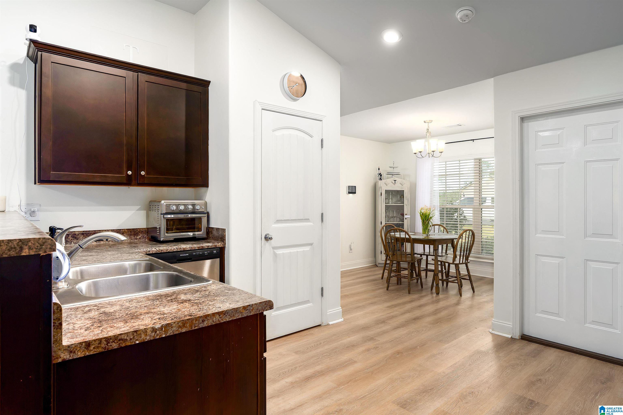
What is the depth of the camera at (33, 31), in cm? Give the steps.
Edge pixels: (28, 24), (28, 40)
Physical span ≈ 10.9 cm
Span in the image = 40 - 24 = 16 px
Focal length ≈ 350 px
Distance from the camera = focal length × physical span / span in the image = 350 × 10.9 / 16 = 238.4 cm
